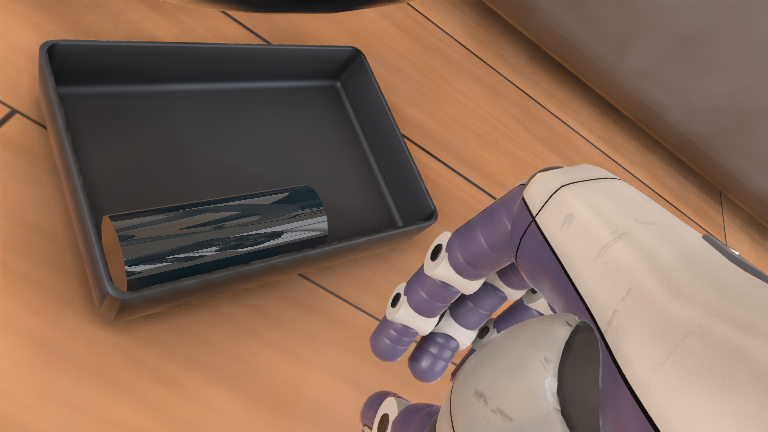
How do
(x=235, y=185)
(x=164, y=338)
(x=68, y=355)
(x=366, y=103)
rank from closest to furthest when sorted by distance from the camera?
(x=68, y=355), (x=164, y=338), (x=235, y=185), (x=366, y=103)

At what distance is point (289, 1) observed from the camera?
0.777ft

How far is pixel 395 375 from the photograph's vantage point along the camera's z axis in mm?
282

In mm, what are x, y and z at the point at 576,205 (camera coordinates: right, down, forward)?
(41, -2, 115)

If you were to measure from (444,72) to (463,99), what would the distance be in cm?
2.6

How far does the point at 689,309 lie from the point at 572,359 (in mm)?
21

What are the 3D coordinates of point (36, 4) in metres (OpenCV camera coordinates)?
(-0.174, -0.106, 0.271)

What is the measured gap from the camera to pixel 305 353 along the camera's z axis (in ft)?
0.862

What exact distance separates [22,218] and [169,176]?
63 mm

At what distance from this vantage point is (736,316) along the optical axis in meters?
0.075

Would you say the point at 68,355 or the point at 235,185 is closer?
the point at 68,355

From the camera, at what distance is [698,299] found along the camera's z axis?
0.080 m

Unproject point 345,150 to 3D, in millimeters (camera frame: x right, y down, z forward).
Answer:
(-23, -40, 328)

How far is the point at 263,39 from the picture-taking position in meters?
0.338

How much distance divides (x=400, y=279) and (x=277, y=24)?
0.183m

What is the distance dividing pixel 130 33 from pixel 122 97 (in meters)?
0.045

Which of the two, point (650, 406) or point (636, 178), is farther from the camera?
point (636, 178)

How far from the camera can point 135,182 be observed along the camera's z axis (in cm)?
25.4

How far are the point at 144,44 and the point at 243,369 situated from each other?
0.157m

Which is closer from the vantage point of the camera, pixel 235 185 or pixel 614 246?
pixel 614 246

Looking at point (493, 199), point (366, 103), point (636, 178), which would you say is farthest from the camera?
point (636, 178)

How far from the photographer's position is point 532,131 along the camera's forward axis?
1.456 ft

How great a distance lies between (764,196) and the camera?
20.53 inches
